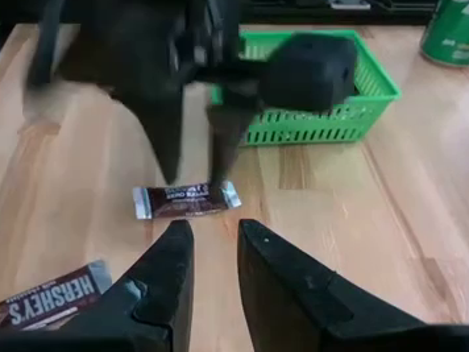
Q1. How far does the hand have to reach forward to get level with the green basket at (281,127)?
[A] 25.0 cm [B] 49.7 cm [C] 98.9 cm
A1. [A]

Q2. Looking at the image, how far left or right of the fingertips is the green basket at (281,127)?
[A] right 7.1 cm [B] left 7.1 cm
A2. [A]

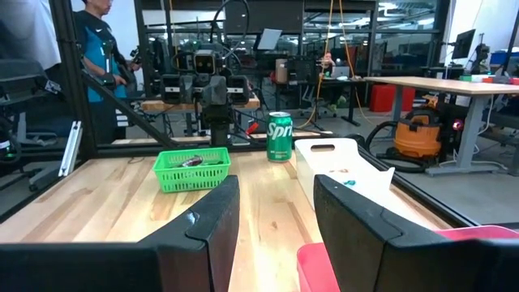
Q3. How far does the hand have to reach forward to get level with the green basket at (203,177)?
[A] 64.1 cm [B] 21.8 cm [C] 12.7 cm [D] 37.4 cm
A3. [D]

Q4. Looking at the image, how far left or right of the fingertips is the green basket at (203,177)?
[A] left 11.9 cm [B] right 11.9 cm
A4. [A]

